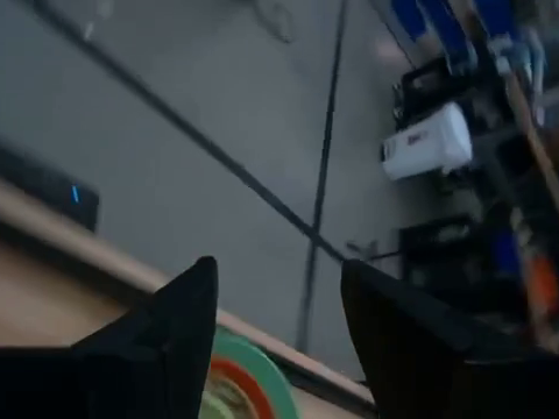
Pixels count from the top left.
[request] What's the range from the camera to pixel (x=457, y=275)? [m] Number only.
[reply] 2.53
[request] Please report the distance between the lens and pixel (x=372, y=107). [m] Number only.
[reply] 2.86
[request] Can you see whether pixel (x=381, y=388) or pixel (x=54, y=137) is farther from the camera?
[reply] pixel (x=54, y=137)
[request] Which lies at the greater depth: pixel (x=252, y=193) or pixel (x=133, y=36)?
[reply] pixel (x=252, y=193)
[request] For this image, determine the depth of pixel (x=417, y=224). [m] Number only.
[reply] 2.94
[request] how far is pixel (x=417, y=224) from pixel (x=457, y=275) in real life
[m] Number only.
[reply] 0.53
